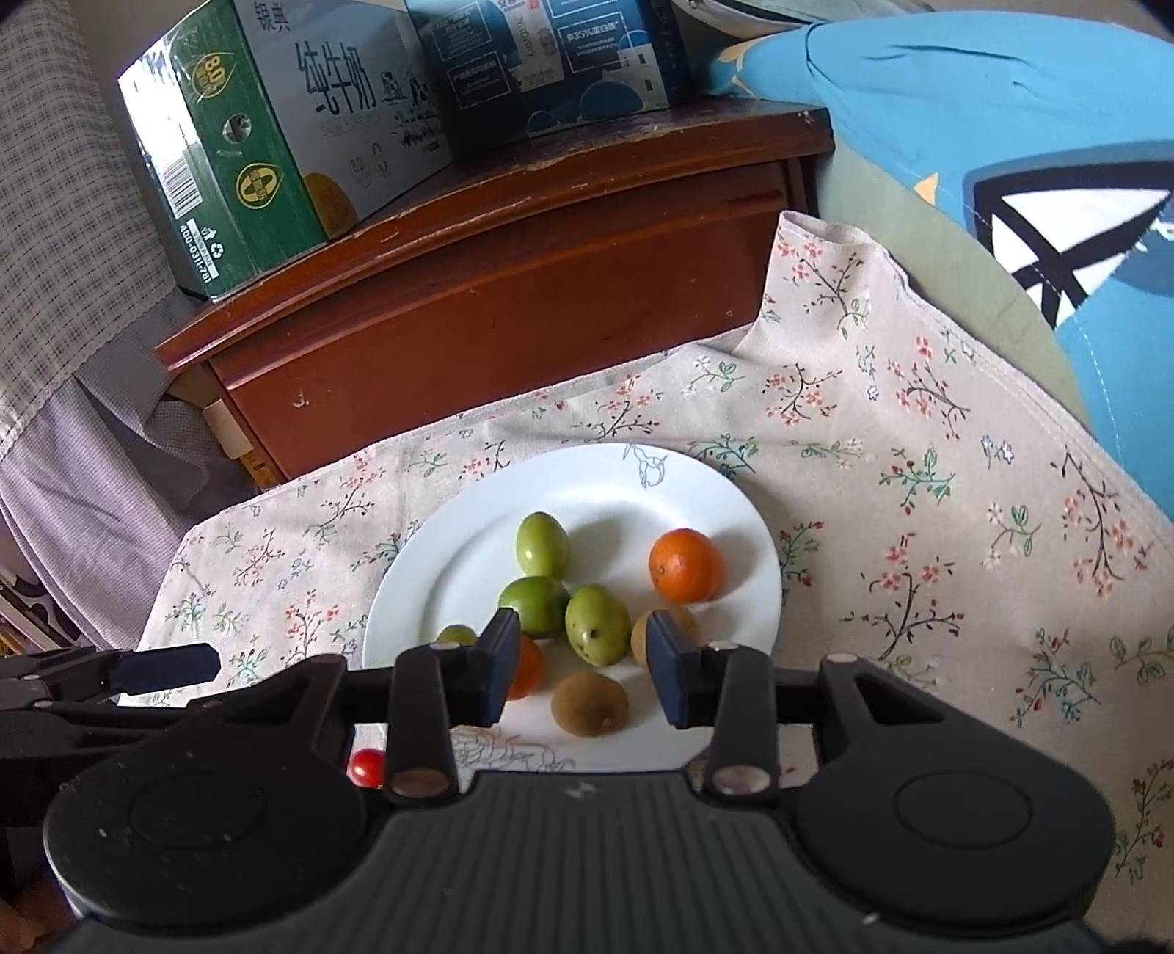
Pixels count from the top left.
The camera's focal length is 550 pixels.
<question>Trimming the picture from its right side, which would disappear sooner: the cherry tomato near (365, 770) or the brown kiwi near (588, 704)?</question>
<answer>The brown kiwi.</answer>
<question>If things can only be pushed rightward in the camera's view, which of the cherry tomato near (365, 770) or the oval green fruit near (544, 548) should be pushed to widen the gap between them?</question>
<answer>The oval green fruit.</answer>
